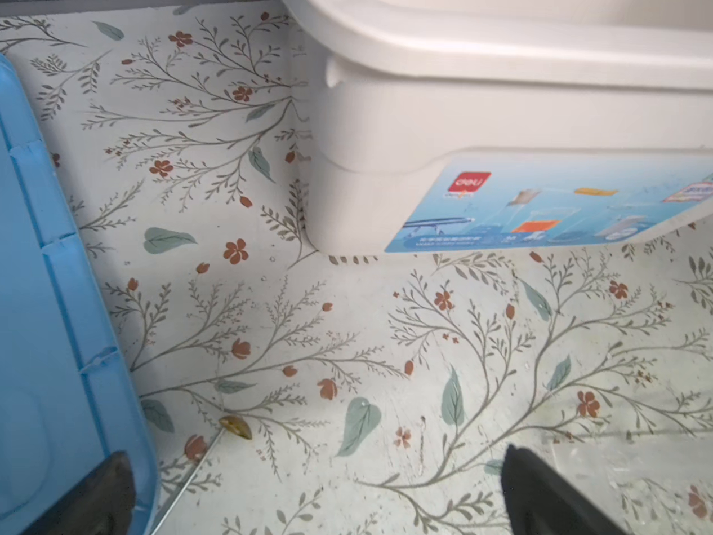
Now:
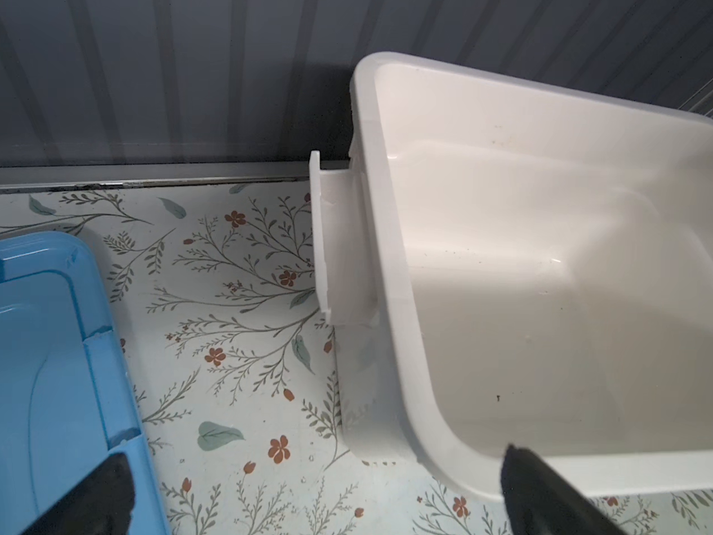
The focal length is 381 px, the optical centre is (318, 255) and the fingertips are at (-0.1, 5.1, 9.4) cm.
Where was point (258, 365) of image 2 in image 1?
[211, 175]
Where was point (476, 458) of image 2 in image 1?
[383, 5]
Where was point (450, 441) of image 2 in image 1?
out of view
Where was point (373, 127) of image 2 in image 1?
out of view
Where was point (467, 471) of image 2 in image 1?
[371, 15]
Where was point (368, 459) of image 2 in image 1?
[335, 254]
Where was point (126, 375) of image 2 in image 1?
[61, 186]
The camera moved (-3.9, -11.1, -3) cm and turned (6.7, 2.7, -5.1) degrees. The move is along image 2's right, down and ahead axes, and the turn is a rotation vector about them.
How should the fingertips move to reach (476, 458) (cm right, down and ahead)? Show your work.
In image 1: (383, 5)
Lens distortion: small
Without the rotation = (383, 5) rotated by (-6.7, -2.7, 5.1) degrees = (380, 71)
Shift in y = 71 - 458 = -387 px
Pixels from centre = 71 - 255 = -184 px
Depth = (focal length * move down - pixels from centre * move ahead) / shift = (381 * (-11.1) - (-184) * (-3)) / (-387) = (-4229.1 - 552) / (-387) = -4781.1 / (-387) = 12.4 cm
Right of the camera ≈ 5.1 cm
Down from the camera ≈ 6.2 cm
From the fingertips = (right, down, depth) - fingertips = (5.1, 6.2, 12.4) - (-0.1, 5.1, 9.4) = (5.2, 1.1, 3.0) cm
Is that point where the fingertips would close? no
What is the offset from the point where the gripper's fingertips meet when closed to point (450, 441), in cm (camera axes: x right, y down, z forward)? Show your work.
In image 1: out of view, so can't triangulate
Estimated depth ≈ 13.2 cm
Right of the camera ≈ 4.6 cm
Down from the camera ≈ 6.1 cm
From the fingertips = (right, down, depth) - fingertips = (4.6, 6.1, 13.2) - (-0.1, 5.1, 9.4) = (4.7, 1.0, 3.8) cm
Is that point where the fingertips would close? no
